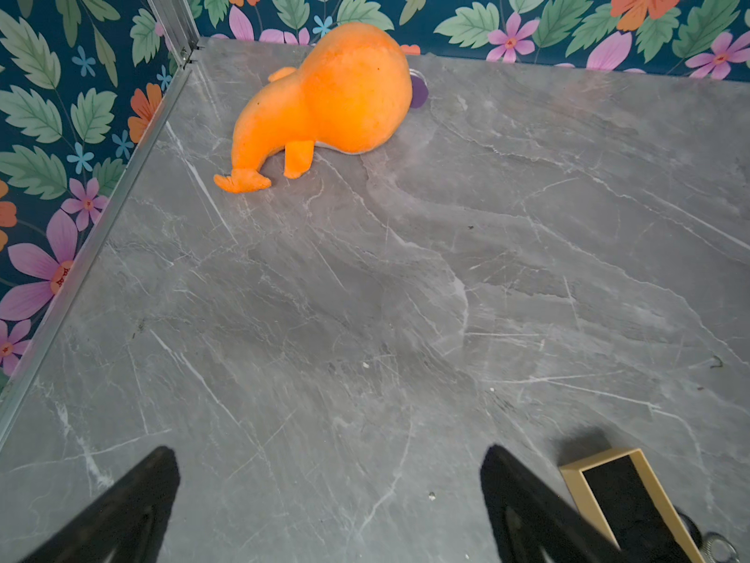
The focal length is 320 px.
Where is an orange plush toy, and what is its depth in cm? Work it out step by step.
Location: (336, 104)
Edge pixels: (220, 187), (403, 53)
Span in pixels = sqrt((403 - 220)^2 + (187 - 53)^2) = 227 px
Physical span: about 22.7 cm
Distance from the camera = focal length * physical span / span in pixels = 320 * 22.7 / 227 = 32.0 cm
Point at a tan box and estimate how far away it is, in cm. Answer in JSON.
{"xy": [573, 472], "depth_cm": 23.1}
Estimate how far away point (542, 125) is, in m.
0.372
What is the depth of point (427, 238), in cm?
32.3
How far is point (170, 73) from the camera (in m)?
0.486
